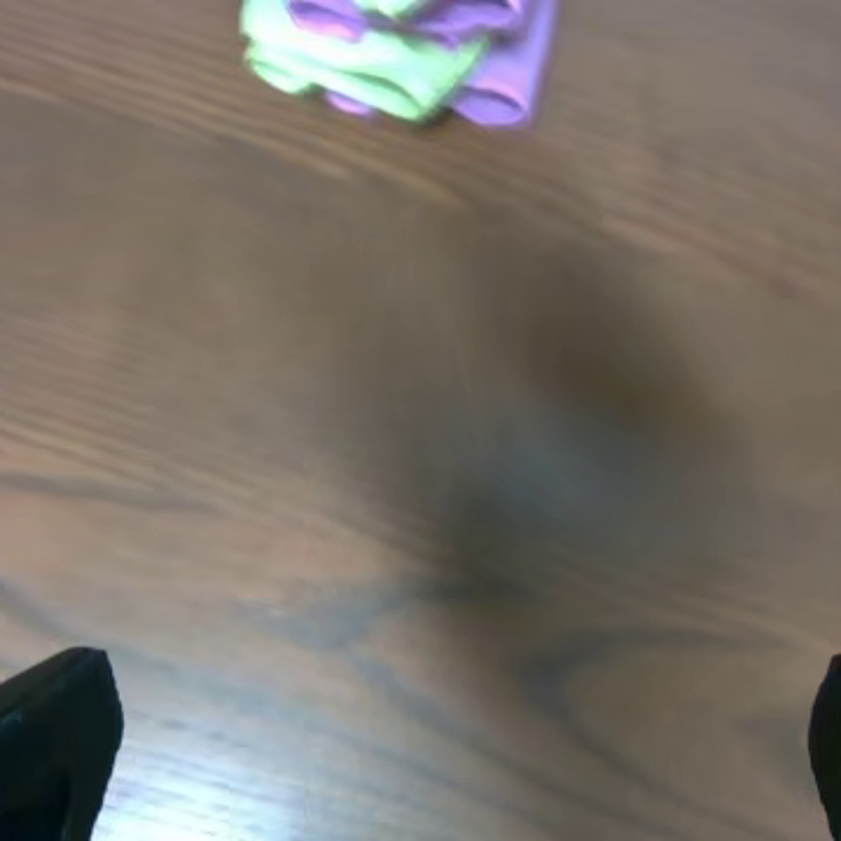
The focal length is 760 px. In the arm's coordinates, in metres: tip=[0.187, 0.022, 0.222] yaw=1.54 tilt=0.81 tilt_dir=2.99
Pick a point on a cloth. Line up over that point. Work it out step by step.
Cloth: pixel (398, 73)
Where the gripper would land: (380, 693)
Gap right in the picture ≈ -0.006 m, after correcting for the viewing angle (in raw pixels, the point is right of the landing spot)
Gap up in the picture ≈ 0.287 m
Picture right, in the arm's axes = (cos(yaw), sin(yaw)) = (cos(1.54), sin(1.54)) = (0.031, 1.000)
Picture up, in the arm's axes = (-sin(yaw), cos(yaw)) = (-1.000, 0.031)
Move = gap right × picture right + gap up × picture up = -0.006 × (0.031, 1.000) + 0.287 × (-1.000, 0.031) = (-0.287, 0.003) m
Goal = tip + move = (0.187, 0.022) + (-0.287, 0.003) = (-0.100, 0.025) m
Length of the move = √((-0.287)² + 0.003²) = 0.287 m
Already lined up (within 0.02 m)? 0.287 ≥ 0.02, so no
